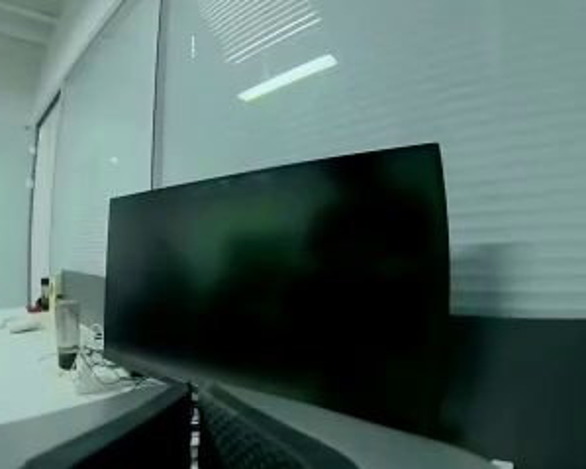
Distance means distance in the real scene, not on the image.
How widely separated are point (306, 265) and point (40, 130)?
10.715 feet

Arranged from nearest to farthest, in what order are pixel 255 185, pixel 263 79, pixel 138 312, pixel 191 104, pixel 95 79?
pixel 255 185
pixel 138 312
pixel 263 79
pixel 191 104
pixel 95 79

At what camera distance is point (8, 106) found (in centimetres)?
196.3

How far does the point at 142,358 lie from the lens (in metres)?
0.490

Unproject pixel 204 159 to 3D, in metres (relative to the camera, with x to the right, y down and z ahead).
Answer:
(-0.231, -0.205, 0.765)

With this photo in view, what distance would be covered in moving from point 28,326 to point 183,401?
1358 millimetres

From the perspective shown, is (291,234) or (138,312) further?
(138,312)

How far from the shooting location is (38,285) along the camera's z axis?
184.0 centimetres

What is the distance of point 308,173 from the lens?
423mm

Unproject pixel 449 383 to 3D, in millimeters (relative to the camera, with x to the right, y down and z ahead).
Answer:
(230, 203, 397)

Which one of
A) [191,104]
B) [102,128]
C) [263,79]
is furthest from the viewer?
[102,128]

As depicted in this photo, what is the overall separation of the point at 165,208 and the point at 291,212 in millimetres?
243

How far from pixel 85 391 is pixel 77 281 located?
0.811 m

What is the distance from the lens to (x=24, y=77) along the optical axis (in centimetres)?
209.4

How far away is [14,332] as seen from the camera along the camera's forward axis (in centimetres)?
80.9

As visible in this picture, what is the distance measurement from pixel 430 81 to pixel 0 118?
3.483 metres

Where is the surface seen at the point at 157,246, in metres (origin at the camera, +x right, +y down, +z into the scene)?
(-0.246, 0.022, 0.506)

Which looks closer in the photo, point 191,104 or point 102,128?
point 191,104

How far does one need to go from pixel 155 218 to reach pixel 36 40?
3.594 m

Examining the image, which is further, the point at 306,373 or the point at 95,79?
the point at 95,79

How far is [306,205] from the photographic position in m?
0.419

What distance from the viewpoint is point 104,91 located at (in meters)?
1.195

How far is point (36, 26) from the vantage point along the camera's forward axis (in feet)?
6.780
